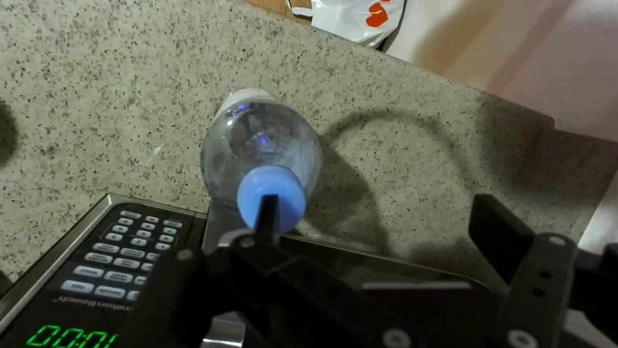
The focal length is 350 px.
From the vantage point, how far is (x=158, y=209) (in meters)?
0.355

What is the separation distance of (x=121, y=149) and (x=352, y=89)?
264 millimetres

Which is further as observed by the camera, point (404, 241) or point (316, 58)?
point (404, 241)

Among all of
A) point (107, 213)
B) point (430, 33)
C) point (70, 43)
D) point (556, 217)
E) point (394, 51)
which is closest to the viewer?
point (107, 213)

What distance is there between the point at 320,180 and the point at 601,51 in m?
0.410

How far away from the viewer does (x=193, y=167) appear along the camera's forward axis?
0.404m

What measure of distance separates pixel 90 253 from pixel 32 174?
186mm

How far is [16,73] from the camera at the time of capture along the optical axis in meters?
0.344

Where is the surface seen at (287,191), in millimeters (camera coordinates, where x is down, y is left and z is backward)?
(8, 11, -162)

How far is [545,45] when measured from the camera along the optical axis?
543 mm

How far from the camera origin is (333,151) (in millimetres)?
431

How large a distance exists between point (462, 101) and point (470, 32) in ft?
1.227

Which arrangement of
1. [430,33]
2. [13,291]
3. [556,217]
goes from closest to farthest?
[13,291], [556,217], [430,33]

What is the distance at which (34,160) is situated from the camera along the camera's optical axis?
368 millimetres

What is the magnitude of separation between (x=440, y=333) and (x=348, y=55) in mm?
363

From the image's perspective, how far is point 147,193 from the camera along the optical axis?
40.2 centimetres

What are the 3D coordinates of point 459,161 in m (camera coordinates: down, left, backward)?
(-0.017, -0.196, -0.468)

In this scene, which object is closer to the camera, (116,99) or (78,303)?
(78,303)

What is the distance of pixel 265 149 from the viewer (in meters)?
0.197

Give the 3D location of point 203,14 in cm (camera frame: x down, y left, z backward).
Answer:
(-16.3, 11.0, -36.1)

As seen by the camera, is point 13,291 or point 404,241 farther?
point 404,241

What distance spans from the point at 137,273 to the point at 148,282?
18.2 cm

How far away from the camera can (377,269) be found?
1.329 ft
